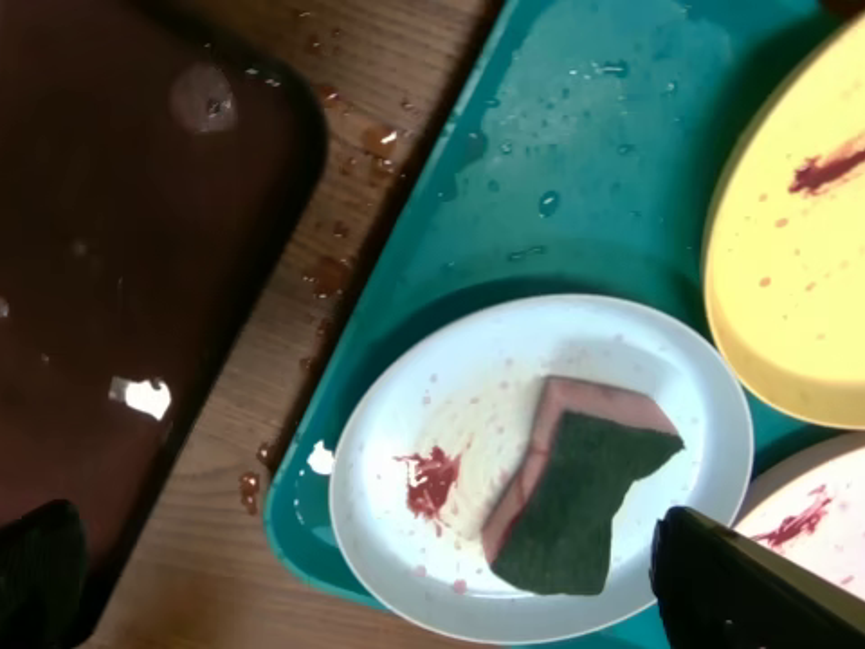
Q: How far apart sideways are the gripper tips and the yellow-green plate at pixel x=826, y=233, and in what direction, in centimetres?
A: right by 18.2
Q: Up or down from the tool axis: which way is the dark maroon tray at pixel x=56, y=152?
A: up
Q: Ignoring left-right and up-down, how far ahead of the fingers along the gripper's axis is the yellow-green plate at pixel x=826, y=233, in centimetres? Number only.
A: 15.3
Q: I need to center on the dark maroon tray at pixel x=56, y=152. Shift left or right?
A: left
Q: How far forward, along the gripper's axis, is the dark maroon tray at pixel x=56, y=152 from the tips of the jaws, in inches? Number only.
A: 6.0
